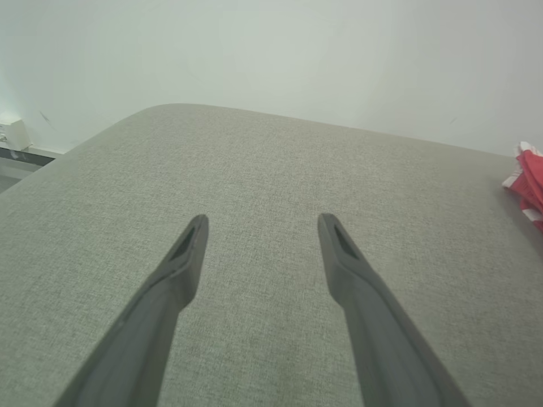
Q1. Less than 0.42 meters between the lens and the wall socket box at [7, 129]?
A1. No

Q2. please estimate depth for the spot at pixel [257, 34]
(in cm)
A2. 55.6 centimeters

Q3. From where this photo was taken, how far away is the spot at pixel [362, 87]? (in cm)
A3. 57.6 centimeters

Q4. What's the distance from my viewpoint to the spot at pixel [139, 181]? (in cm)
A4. 27.2 centimeters

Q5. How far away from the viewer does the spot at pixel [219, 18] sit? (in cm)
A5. 55.2 centimeters

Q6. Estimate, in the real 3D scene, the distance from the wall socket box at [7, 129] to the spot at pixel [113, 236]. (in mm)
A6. 903 millimeters

